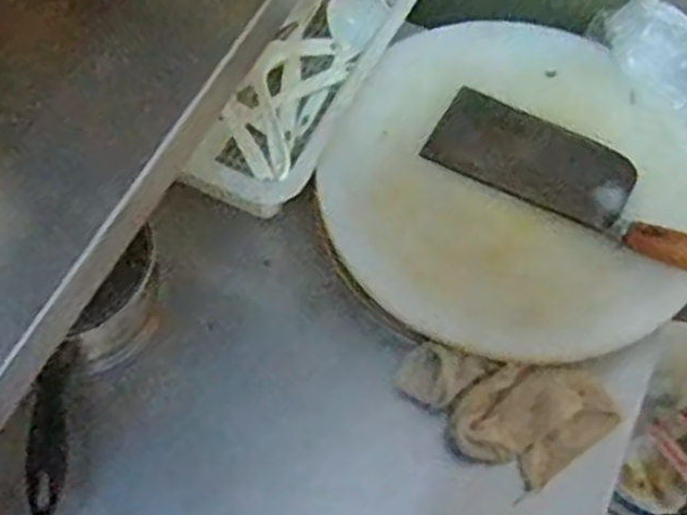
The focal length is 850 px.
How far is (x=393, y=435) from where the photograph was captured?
29.57 inches

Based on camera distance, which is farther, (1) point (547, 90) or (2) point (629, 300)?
(1) point (547, 90)

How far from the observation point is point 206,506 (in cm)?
72.2

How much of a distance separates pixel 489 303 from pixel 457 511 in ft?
0.588

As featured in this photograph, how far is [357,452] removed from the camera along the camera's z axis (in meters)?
0.750

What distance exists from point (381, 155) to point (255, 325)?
7.90 inches

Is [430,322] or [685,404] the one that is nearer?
[430,322]

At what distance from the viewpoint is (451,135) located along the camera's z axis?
82.3 centimetres

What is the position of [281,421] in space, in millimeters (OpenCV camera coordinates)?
(-57, 149, 765)

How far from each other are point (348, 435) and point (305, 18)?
0.460m

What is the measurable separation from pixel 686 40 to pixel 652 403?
0.704 meters

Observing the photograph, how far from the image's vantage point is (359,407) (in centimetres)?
76.5

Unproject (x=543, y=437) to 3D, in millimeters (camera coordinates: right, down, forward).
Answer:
(172, 156, 730)

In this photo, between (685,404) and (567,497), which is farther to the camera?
(685,404)

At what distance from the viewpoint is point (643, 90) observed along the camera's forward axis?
85.2cm

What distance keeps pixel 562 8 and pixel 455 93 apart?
23.3cm

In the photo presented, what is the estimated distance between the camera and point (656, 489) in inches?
52.25

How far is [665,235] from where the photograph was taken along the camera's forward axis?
75.2cm

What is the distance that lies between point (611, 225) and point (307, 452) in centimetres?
34.3

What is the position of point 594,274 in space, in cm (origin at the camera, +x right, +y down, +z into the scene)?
(22.0, 1.5, 74.8)

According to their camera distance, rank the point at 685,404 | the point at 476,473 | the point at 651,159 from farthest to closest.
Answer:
the point at 685,404 > the point at 651,159 > the point at 476,473

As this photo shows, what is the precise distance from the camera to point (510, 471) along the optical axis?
724 millimetres

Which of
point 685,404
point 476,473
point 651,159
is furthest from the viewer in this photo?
point 685,404
